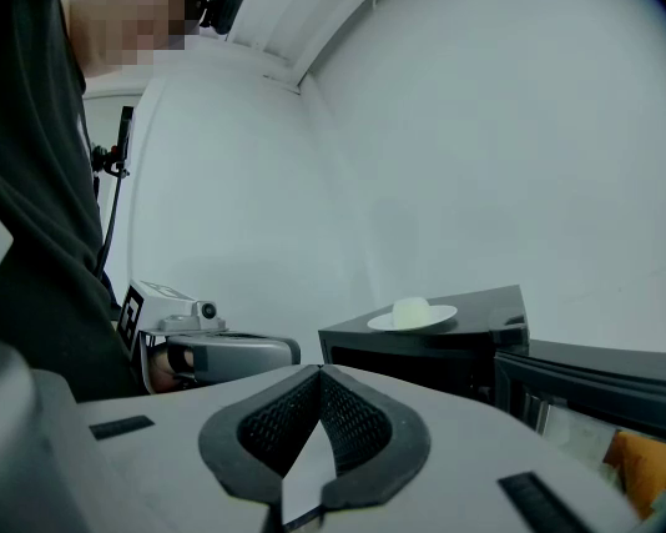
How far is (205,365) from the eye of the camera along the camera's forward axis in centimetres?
10.7

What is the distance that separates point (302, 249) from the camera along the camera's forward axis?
836 millimetres

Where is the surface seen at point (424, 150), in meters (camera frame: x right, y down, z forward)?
(0.378, -0.475, 0.674)

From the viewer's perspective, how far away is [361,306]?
0.905 m

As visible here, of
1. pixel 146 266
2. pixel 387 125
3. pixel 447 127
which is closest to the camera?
pixel 146 266

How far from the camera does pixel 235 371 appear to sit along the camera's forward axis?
110 mm

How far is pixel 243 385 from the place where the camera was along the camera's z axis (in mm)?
74

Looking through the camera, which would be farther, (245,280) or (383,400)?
(245,280)

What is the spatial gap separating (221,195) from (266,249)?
0.978 ft

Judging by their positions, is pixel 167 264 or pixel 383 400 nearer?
pixel 383 400

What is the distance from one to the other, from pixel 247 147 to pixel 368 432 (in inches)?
43.36

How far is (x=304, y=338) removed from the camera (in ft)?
2.383

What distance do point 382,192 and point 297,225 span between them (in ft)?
1.373

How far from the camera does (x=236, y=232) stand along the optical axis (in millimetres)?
685

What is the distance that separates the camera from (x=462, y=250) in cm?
60.5

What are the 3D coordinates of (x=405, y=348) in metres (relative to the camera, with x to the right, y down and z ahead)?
(0.107, 0.118, 0.252)

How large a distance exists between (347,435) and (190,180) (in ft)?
2.999
